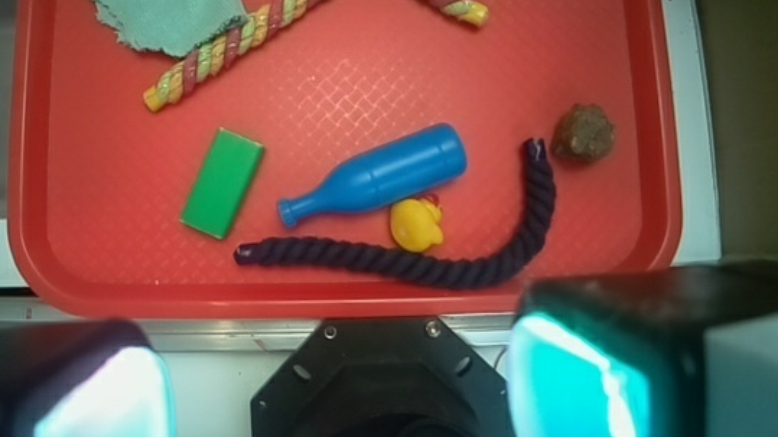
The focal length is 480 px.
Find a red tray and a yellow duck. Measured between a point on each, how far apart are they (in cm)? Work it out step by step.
Red tray: pixel (339, 286), depth: about 28.7 cm
Yellow duck: pixel (413, 222), depth: about 28.2 cm
Offset in the image plane: about 5.8 cm
Depth offset = 28.7 - 28.2 = 0.5 cm
Total distance = sqrt(offset in the image plane^2 + depth offset^2) = sqrt(5.8^2 + 0.5^2) = 5.8 cm
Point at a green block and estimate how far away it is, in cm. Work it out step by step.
Position in the image: (224, 185)
Edges: (200, 232), (243, 136)
Apparent span = sqrt((243 - 200)^2 + (232 - 136)^2) = 105 px
Physical span: about 6.3 cm
Distance from the camera = focal length * physical span / apparent span = 480 * 6.3 / 105 = 28.8 cm
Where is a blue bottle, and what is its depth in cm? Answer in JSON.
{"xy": [376, 176], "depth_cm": 27.6}
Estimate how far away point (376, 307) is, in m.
0.278
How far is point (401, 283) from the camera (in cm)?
28.9
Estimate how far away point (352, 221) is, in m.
0.293
